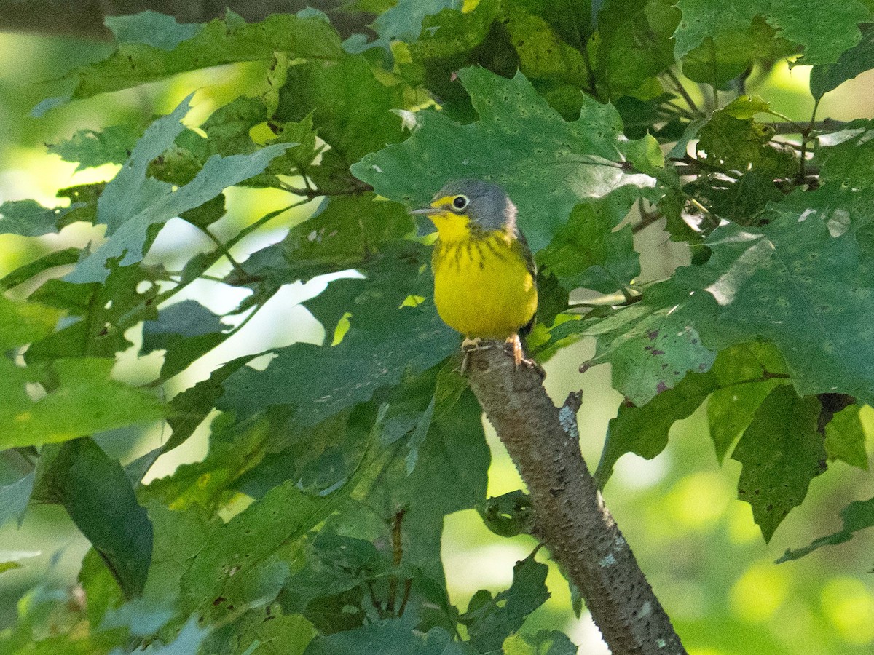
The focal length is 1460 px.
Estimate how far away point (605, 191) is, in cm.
50.6
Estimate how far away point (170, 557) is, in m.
0.52
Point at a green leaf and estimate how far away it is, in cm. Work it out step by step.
Pixel: (508, 154)
Opposite edges: (354, 165), (652, 178)
Size in the image = √((652 - 354)² + (178 - 165)²) = 298 px
Physical size ≈ 10.5 cm
Depth = focal length · physical size / size in the image = 1460 · 10.5 / 298 = 51.4 cm
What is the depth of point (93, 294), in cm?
55.0
